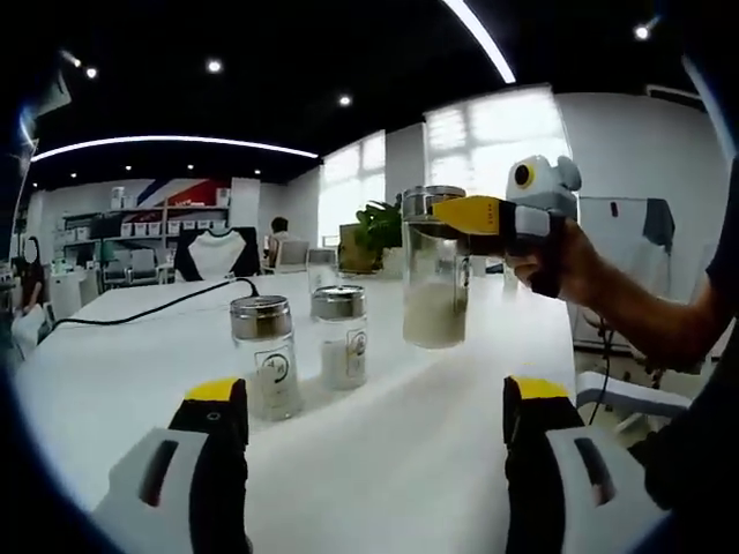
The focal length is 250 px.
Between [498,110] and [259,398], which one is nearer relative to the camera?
[259,398]

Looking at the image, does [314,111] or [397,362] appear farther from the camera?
[314,111]

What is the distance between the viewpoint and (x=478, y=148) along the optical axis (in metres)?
1.934

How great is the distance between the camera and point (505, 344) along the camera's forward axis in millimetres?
295

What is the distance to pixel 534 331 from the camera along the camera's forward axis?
12.68 inches

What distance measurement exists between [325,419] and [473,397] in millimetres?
127

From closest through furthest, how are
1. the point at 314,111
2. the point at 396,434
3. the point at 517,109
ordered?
the point at 396,434, the point at 517,109, the point at 314,111

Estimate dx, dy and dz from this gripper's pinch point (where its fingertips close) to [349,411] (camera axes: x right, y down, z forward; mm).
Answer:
(-21, 63, 59)

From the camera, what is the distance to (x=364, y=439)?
144mm

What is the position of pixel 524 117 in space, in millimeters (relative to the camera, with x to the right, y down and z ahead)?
(1368, -1489, 1579)

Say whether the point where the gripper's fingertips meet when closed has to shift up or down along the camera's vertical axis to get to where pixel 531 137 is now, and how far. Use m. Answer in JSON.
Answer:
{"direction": "up", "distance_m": 1.301}

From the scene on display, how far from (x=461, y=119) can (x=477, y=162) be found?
531 mm

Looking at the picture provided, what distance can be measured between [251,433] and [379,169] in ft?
9.042

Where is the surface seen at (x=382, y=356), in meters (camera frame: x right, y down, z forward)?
(0.007, 0.105, 0.317)

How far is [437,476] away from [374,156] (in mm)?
2897

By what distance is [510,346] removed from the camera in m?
0.281

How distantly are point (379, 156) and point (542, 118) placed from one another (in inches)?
71.68

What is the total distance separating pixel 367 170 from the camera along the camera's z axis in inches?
104.15

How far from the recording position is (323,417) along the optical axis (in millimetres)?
174

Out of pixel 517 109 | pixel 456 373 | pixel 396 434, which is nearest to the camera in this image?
pixel 396 434

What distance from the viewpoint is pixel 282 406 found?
0.175 m

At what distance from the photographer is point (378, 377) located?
24.9 cm

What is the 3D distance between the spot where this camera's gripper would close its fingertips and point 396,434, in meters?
0.067

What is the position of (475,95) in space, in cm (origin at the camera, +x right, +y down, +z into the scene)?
(100.3, -187.1, 182.6)

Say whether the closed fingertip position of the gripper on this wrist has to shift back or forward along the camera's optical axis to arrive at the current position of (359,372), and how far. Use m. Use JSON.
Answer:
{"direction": "forward", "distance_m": 0.108}

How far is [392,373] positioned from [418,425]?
0.104 metres
